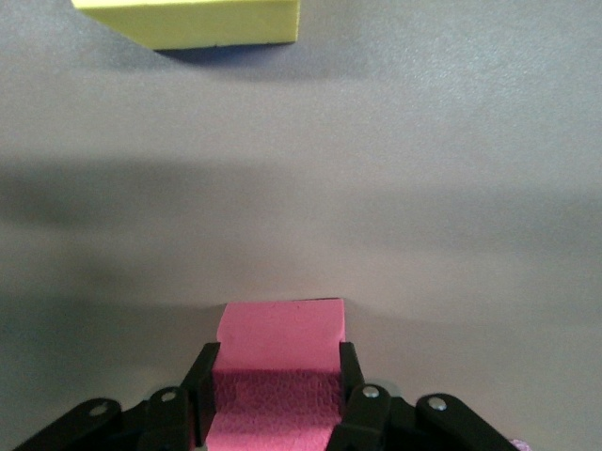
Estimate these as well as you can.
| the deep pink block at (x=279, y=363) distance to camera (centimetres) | 13.8 |
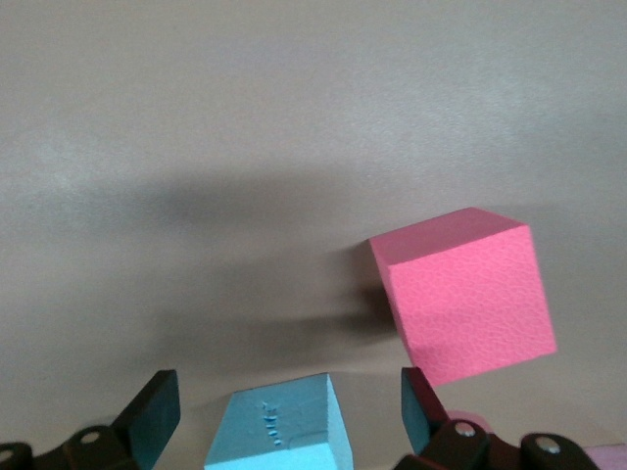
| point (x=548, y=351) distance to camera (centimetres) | 16.3 |
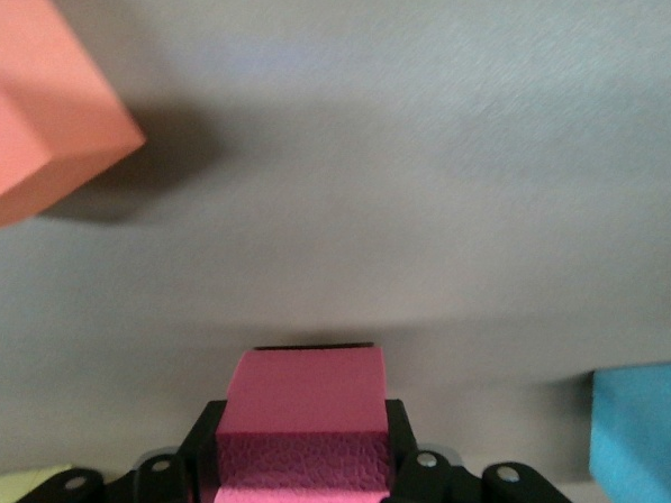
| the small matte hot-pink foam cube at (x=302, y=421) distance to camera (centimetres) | 13.7 |
